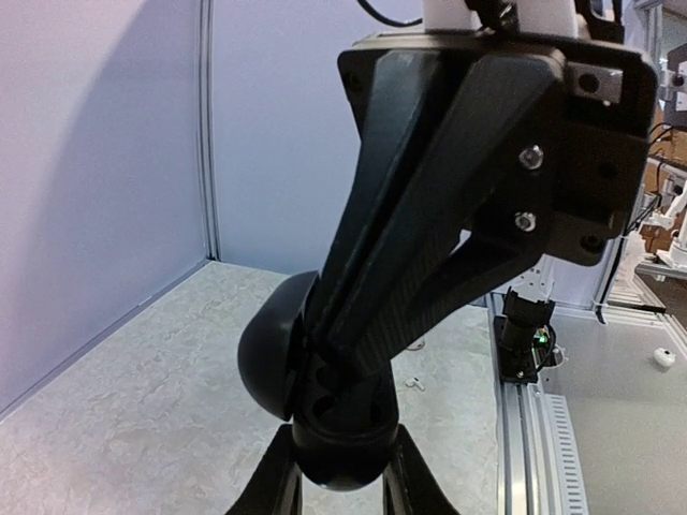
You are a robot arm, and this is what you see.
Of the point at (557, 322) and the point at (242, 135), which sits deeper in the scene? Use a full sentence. Given the point at (557, 322) and the point at (242, 135), the farther one from the lens is the point at (242, 135).
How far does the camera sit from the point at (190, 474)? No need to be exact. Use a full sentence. From the viewpoint of this photo, the point at (190, 474) is 37 cm away.
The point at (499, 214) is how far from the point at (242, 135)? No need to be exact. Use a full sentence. The segment joining the point at (242, 135) and the point at (499, 214) has a length of 86 cm.
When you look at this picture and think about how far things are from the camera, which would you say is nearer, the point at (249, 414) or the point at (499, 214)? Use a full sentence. Between the point at (249, 414) and the point at (499, 214), the one closer to the camera is the point at (499, 214).
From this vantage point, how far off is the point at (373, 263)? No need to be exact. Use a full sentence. The point at (373, 263) has a depth from the camera of 7 cm.
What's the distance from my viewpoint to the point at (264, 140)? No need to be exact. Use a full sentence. The depth of the point at (264, 140) is 84 cm.
